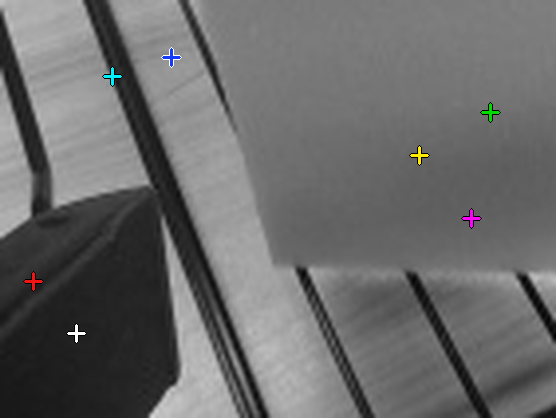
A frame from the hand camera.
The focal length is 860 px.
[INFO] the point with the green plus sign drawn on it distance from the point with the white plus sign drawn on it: 5.7 centimeters
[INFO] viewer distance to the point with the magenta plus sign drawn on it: 13.3 centimeters
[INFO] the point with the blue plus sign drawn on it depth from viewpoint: 23.1 centimeters
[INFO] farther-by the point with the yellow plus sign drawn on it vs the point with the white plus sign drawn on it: 4.0 centimeters
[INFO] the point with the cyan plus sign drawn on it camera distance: 22.4 centimeters
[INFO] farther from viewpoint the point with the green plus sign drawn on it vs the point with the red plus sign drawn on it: the point with the green plus sign drawn on it
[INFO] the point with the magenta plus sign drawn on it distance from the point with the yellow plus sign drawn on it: 1.9 centimeters
